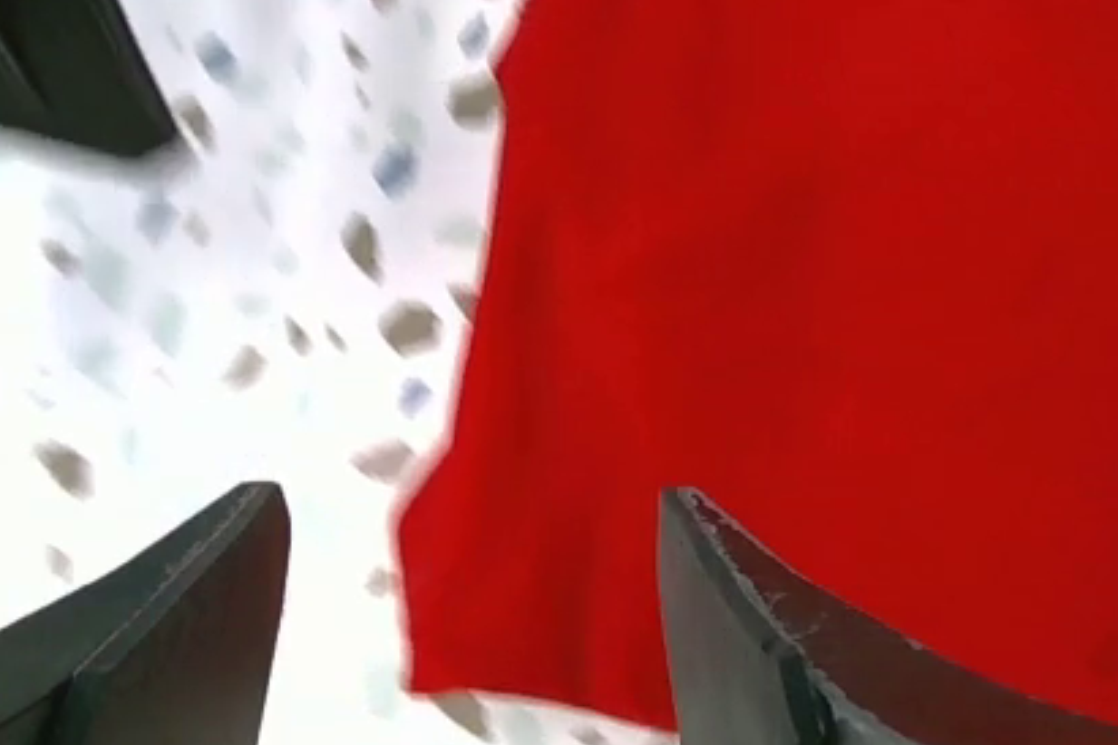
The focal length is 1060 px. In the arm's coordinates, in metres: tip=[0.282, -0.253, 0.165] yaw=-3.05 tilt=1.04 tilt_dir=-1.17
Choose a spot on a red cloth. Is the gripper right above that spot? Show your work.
Red cloth: pixel (939, 240)
Where the gripper would land: (741, 485)
Gap right in the image ≈ 0.051 m
Gap up in the image ≈ 0.062 m
Image right, in the arm's axes = (cos(yaw), sin(yaw)) = (cos(-3.05), sin(-3.05)) = (-0.996, -0.091)
Image up, in the arm's axes = (-sin(yaw), cos(yaw)) = (0.091, -0.996)
Move = gap right × image right + gap up × image up = 0.051 × (-0.996, -0.091) + 0.062 × (0.091, -0.996) = (-0.045, -0.066) m
Goal = tip + move = (0.282, -0.253) + (-0.045, -0.066) = (0.237, -0.319) m
Distance to move = √((-0.045)² + (-0.066)²) = 0.080 m
Lined up (within 0.02 m)? 0.080 ≥ 0.02, so no
